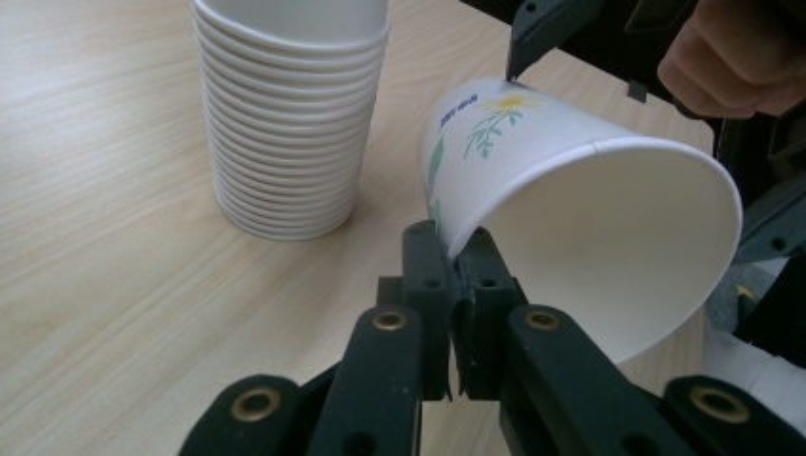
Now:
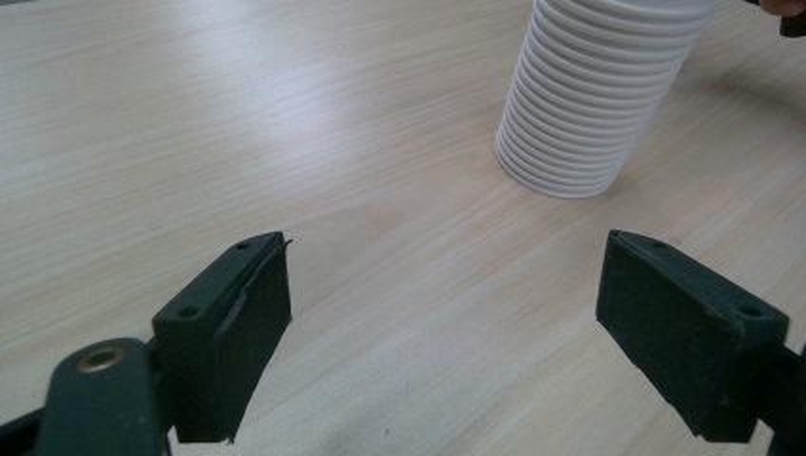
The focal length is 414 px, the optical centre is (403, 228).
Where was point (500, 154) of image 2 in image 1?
[219, 199]
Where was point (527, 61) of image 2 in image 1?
[207, 99]
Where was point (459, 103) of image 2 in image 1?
[174, 135]
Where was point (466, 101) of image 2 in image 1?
[184, 132]
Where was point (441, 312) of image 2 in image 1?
[122, 440]
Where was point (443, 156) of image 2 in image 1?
[145, 210]
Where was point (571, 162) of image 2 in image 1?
[288, 205]
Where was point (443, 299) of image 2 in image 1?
[127, 418]
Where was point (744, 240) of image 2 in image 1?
hidden
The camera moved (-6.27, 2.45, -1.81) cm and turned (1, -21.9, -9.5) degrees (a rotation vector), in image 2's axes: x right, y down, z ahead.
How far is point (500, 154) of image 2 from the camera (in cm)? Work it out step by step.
In image 1: (219, 199)
Lens distortion: small
Corrected for the turn = (219, 199) rotated by (-1, 21.9, 9.5) degrees = (393, 194)
Shift in x = 393 - 500 = -107 px
Pixels from centre = 393 - 403 = -10 px
Depth = (focal length * move right - pixels from centre * move ahead) / shift = (414 * (-6.27) - (-10) * (-1.81)) / (-107) = (-2595.78 - 18.1) / (-107) = -2613.88 / (-107) = 24.4 cm
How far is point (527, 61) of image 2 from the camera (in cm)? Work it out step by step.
In image 1: (207, 99)
Lens distortion: small
Corrected for the turn = (207, 99) rotated by (-1, 21.9, 9.5) degrees = (399, 102)
Shift in x = 399 - 527 = -128 px
Pixels from centre = 399 - 403 = -4 px
Depth = (focal length * move right - pixels from centre * move ahead) / shift = (414 * (-6.27) - (-4) * (-1.81)) / (-128) = (-2595.78 - 7.24) / (-128) = -2603.02 / (-128) = 20.3 cm
